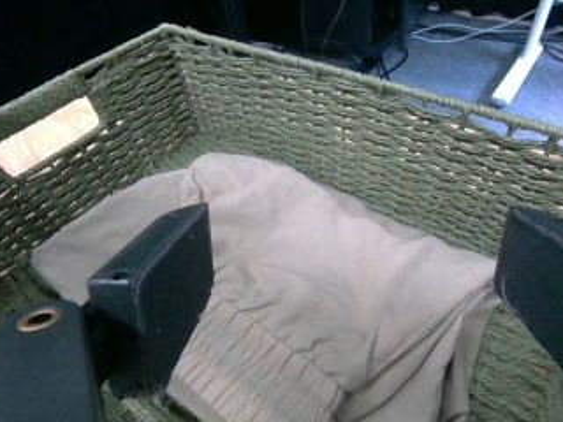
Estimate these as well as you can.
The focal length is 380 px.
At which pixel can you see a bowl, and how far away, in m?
bowl not visible

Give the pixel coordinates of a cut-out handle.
column 46, row 132

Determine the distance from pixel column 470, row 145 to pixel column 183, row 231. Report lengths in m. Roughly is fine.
0.20 m

